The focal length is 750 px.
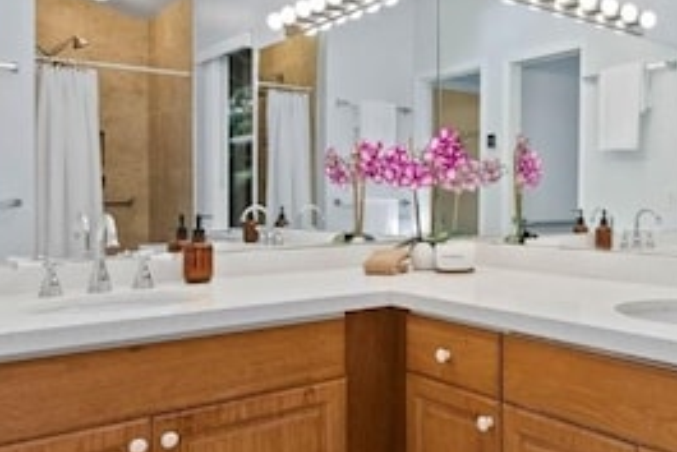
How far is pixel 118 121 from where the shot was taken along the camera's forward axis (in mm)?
2383

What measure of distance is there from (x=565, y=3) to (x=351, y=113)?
2.87 ft

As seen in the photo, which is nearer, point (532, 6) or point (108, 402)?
point (108, 402)

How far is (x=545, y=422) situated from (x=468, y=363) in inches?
11.3

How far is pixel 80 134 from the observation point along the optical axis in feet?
7.63

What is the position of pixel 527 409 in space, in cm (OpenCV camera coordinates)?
(43, 41, 167)

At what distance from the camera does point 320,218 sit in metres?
2.76

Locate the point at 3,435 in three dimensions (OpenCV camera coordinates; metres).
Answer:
(-0.62, 0.40, 1.69)

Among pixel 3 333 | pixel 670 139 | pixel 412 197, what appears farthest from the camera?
pixel 412 197

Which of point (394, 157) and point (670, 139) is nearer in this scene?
point (670, 139)

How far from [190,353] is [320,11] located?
1404mm

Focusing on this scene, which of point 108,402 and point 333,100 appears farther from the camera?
point 333,100

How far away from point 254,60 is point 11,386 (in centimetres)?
132

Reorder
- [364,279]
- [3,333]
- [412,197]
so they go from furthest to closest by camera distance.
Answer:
[412,197] → [364,279] → [3,333]

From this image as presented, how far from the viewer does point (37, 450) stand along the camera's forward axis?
1.72m

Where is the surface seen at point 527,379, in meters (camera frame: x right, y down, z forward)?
(0.43, 0.35, 1.66)

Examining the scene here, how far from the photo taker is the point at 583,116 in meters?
2.31

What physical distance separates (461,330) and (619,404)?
0.52 metres

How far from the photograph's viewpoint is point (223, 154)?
2576 mm

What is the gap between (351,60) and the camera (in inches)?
112

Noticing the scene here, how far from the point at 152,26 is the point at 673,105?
1.56m

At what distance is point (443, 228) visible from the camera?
2835 mm

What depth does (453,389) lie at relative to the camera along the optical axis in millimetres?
1904
